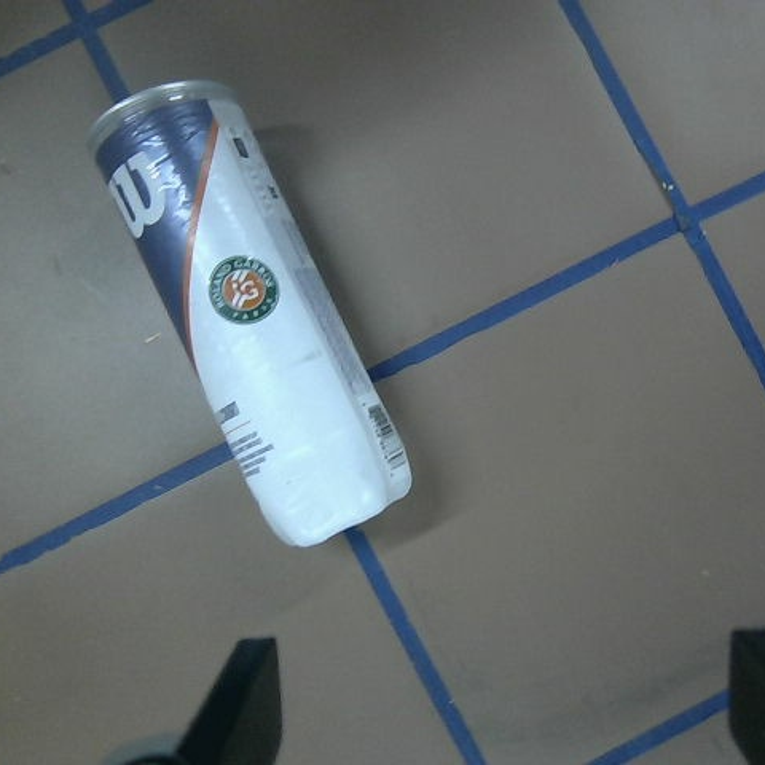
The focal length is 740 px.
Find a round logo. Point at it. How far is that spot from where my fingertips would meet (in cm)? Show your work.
Where the fingertips would meet: at (499, 651), depth ≈ 16.0 cm
Round logo: at (241, 286), depth ≈ 32.4 cm
Forward = object depth - fingertip depth = 32.4 - 16.0 = 16.4 cm
Right of the fingertips ≈ -10.1 cm
Down from the fingertips ≈ -10.1 cm
Total distance = √(forward² + right² + down²) = √(16.4² + (-10.1)² + (-10.1)²) = 21.7 cm
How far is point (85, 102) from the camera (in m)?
0.40
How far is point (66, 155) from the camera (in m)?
0.40
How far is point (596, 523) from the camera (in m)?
0.40
